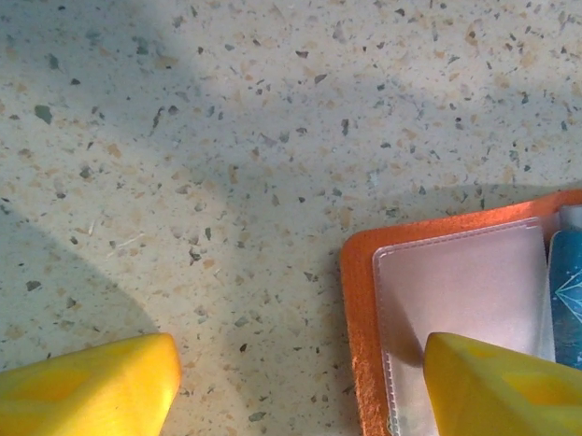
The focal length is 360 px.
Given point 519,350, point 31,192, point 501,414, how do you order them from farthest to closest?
point 519,350, point 31,192, point 501,414

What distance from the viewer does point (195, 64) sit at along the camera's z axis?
0.089m

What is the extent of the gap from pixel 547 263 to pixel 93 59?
0.137 metres

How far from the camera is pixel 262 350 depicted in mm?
98

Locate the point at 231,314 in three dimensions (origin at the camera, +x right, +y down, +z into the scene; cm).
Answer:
(-1.6, 2.5, 9.5)

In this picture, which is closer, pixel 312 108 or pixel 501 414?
pixel 501 414

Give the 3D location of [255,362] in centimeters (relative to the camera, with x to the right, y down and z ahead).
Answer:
(-1.0, 3.9, 9.7)

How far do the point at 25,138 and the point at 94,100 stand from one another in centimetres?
1.8

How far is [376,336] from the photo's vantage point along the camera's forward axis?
9.9 cm

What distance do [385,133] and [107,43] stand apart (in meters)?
0.073

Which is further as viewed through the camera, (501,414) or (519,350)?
(519,350)

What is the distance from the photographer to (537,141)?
0.112m

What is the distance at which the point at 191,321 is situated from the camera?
0.306 feet

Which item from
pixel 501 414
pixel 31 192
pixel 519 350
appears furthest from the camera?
pixel 519 350

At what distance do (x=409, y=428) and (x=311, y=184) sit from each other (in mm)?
76

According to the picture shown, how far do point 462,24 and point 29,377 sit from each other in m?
0.135

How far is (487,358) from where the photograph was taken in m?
0.073

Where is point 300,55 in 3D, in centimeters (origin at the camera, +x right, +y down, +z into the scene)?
(0.2, -4.2, 9.5)

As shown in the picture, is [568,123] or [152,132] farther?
[568,123]

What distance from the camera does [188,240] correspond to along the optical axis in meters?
0.092

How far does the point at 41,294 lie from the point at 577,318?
14.3 cm

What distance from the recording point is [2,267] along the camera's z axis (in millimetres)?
83

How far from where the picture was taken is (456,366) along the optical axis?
76 mm
